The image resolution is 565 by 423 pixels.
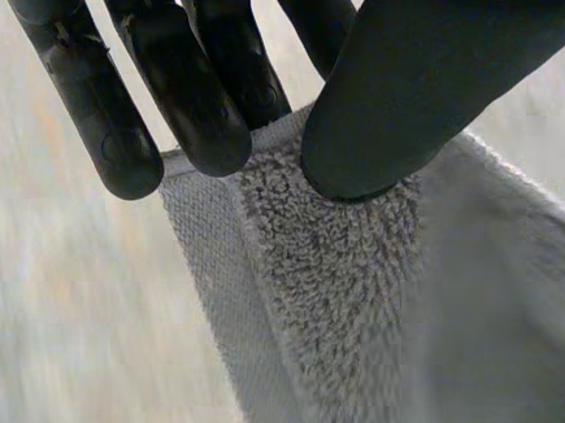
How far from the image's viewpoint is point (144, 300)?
0.555m

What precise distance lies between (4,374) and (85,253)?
0.145 meters

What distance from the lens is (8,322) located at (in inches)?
21.25

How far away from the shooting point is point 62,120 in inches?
22.72

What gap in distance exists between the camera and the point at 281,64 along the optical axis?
63.8 centimetres

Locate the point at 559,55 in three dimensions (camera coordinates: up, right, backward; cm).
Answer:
(20.3, 35.8, -64.8)

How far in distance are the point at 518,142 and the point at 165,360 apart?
1.595 ft

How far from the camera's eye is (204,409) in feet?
1.782

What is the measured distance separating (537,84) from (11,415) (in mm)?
713

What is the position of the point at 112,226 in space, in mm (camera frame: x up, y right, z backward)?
(-16, -189, -565)

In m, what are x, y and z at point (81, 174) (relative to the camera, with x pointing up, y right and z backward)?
(0.042, -0.227, -0.570)

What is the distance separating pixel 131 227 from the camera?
0.566 meters

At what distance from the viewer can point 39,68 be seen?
58.4 cm

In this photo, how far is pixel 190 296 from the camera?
22.09 inches

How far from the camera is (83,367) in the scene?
539mm
